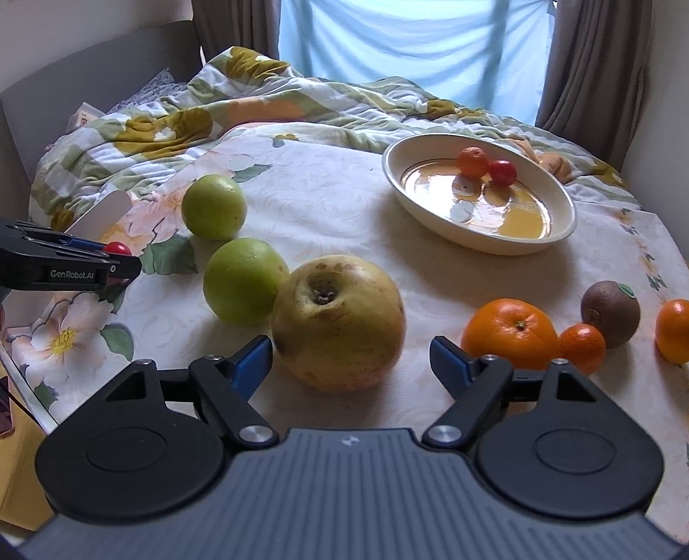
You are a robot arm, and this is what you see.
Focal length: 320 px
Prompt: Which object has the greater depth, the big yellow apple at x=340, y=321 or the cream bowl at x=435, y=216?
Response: The farther one is the cream bowl.

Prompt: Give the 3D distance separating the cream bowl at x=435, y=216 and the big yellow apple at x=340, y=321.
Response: I'd say 125 millimetres.

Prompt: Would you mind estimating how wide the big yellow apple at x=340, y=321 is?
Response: Something like 66 millimetres.

